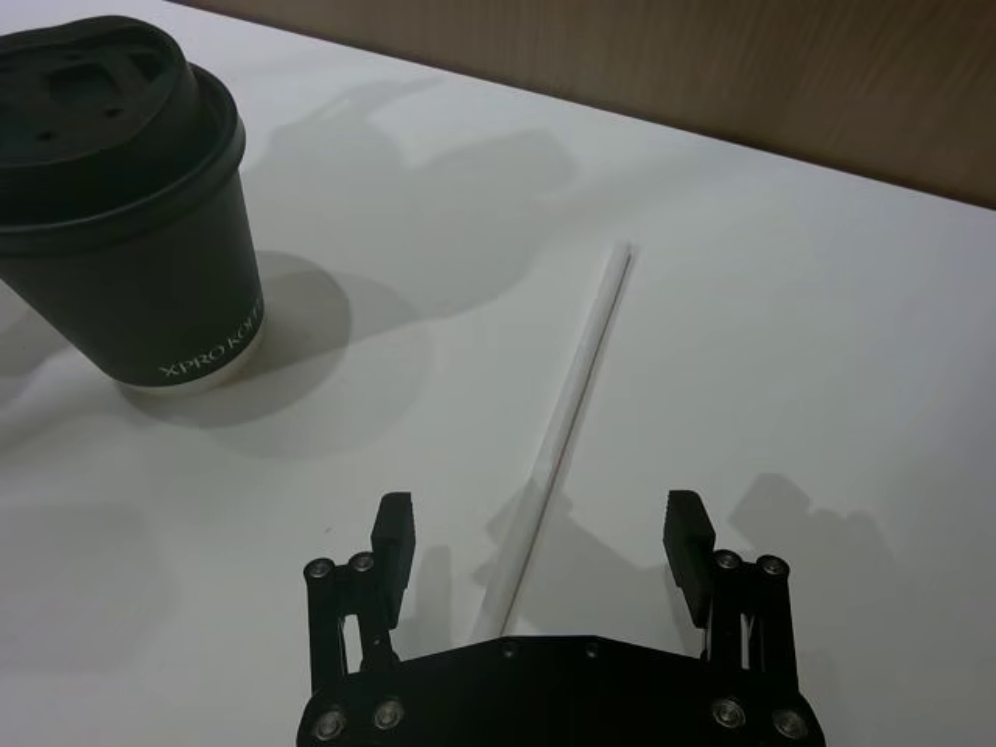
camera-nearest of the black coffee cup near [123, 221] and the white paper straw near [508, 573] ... The black coffee cup.
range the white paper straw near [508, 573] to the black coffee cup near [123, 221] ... 153 mm.
